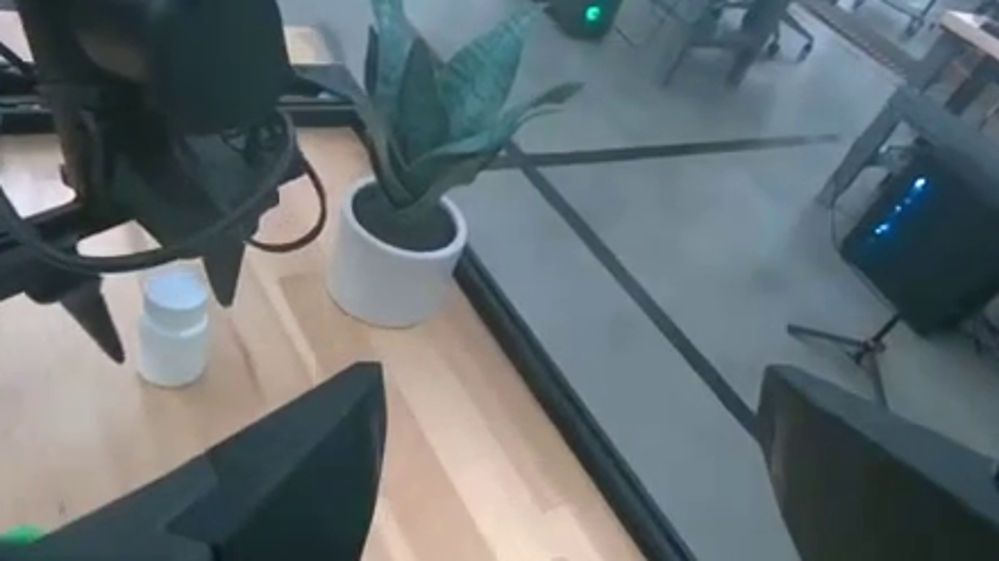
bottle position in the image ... column 173, row 325
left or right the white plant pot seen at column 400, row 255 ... Left
